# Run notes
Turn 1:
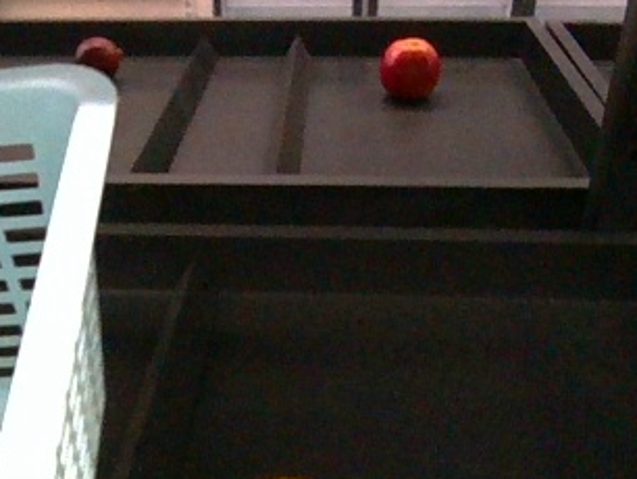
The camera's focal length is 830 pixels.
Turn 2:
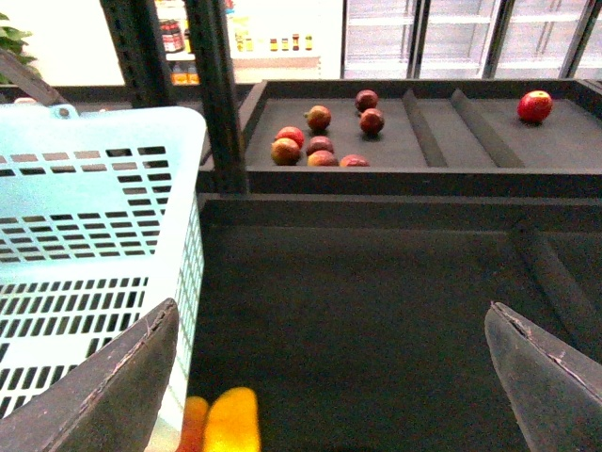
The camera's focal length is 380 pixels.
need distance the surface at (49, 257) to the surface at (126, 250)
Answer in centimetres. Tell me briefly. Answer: Best guess: 9.7 cm.
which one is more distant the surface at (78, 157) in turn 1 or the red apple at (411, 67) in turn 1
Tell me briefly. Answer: The red apple at (411, 67) in turn 1 sits farther back.
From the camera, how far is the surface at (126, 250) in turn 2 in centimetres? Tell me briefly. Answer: Close to 44.8 cm.
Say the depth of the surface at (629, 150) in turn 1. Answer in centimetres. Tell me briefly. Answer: Maybe 88.3 cm.
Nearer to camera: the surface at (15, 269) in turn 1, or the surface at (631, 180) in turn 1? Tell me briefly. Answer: I'd say the surface at (15, 269) in turn 1.
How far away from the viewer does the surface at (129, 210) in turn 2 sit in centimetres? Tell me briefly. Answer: Estimated at 40.8 cm.
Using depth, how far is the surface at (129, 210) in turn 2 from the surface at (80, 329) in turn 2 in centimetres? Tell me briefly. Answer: They're about 13.8 cm apart.
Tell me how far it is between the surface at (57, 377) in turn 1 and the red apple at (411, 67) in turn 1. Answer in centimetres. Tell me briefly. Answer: That's roughly 123.4 cm.
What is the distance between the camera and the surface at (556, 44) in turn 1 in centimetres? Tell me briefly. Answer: Around 153.0 cm.
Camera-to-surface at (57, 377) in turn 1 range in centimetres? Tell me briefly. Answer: 25.4 cm from the camera.
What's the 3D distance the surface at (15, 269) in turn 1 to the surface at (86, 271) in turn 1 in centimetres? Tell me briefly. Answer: approx 17.4 cm
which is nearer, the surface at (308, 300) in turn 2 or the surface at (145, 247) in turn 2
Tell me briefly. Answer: The surface at (145, 247) in turn 2 is closer.
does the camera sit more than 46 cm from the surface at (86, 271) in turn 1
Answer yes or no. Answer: no
